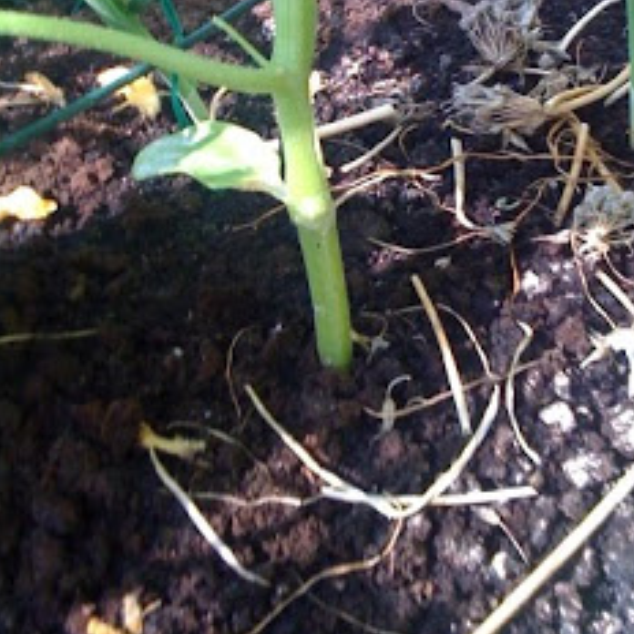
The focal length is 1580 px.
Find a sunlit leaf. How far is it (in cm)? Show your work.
Position in the image: (214, 159)
Edges: (140, 151), (280, 165)
Size in the image = √((280 - 140)² + (165 - 151)²) = 141 px
Real size ≈ 2.8 cm
Depth = focal length · real size / size in the image = 1580 · 2.8 / 141 = 31.4 cm
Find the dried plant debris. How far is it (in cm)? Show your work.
Position in the image: (498, 110)
Edges: (452, 102), (547, 121)
Size in the image = √((547 - 452)² + (121 - 102)²) = 97 px
Real size ≈ 2.5 cm
Depth = focal length · real size / size in the image = 1580 · 2.5 / 97 = 40.7 cm
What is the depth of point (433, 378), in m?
0.354
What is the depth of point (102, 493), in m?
0.333
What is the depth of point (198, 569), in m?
0.326
